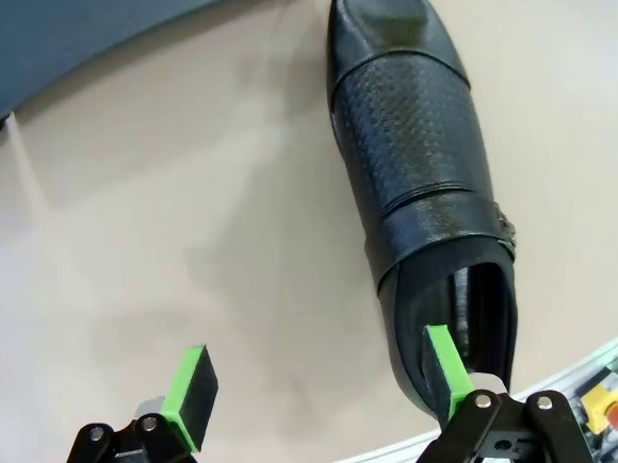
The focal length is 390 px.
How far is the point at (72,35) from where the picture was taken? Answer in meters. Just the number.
0.147
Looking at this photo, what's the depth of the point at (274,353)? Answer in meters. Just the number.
0.272
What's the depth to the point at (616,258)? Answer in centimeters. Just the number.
26.9
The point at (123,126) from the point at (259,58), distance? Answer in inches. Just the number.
3.8
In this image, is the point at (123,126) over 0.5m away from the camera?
No.
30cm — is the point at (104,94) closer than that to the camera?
Yes.
